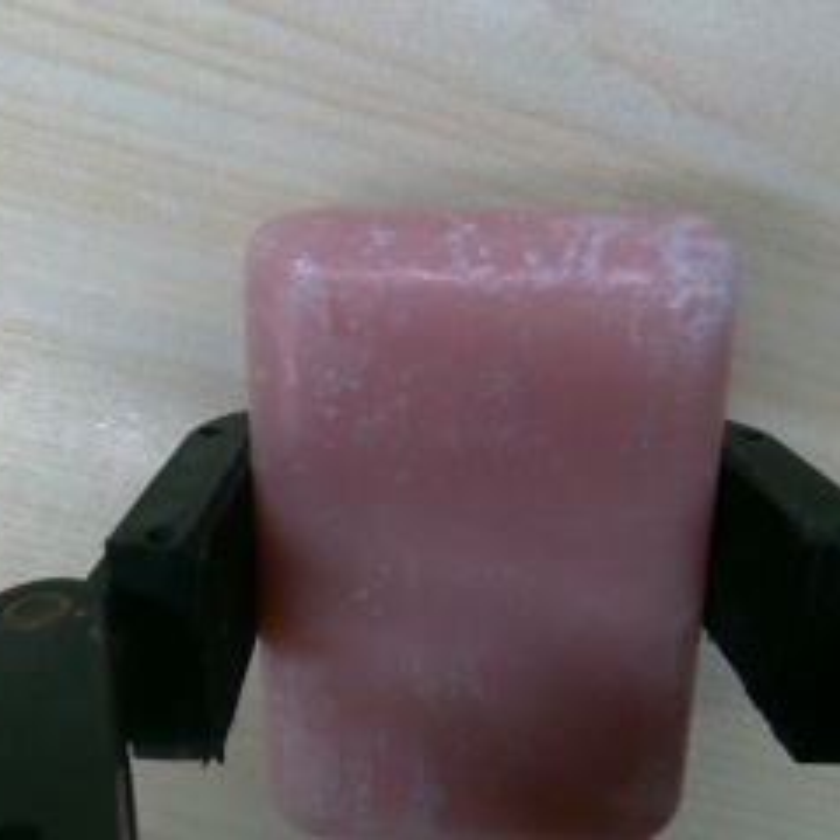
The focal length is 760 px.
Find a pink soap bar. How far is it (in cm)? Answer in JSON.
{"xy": [488, 344], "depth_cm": 7.2}
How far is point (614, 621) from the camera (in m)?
0.079
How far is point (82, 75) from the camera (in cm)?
10.3
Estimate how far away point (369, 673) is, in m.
0.082
